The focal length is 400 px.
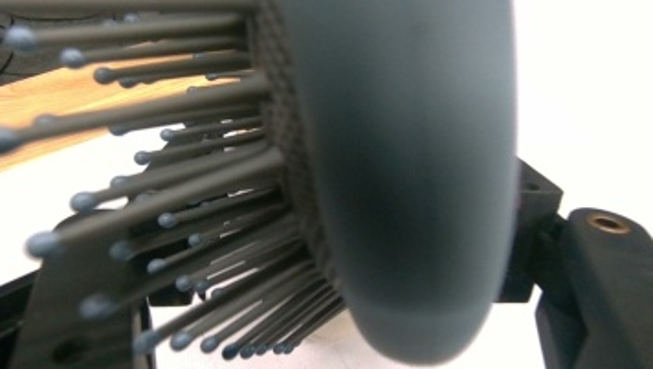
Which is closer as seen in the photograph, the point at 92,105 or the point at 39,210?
the point at 39,210

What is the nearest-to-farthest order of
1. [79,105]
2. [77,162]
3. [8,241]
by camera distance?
[8,241] → [77,162] → [79,105]

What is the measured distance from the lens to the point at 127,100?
305mm

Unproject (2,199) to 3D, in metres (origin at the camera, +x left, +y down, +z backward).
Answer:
(0.202, 0.009, -0.237)

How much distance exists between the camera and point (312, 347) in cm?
21.4

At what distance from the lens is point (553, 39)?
1.150ft

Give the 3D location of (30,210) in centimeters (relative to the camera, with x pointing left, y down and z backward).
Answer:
(18.2, 1.6, -23.5)

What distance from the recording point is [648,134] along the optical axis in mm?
306

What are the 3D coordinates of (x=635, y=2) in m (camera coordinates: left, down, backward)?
(-0.289, -0.171, -0.382)

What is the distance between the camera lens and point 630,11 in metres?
0.376

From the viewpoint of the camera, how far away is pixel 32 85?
0.995 feet

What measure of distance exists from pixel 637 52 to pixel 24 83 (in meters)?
0.510

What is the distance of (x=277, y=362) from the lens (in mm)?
209

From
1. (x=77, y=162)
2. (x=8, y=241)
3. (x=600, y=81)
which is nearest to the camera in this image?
(x=8, y=241)

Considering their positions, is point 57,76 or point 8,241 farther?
point 57,76

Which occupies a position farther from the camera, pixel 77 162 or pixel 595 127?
pixel 595 127

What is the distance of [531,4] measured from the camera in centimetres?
37.2

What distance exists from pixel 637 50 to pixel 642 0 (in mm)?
74

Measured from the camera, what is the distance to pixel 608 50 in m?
0.348

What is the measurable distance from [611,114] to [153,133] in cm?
34.2

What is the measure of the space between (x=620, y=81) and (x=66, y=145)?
0.435 meters

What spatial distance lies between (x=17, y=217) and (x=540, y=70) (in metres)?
0.392

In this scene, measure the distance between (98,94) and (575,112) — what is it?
37.1cm
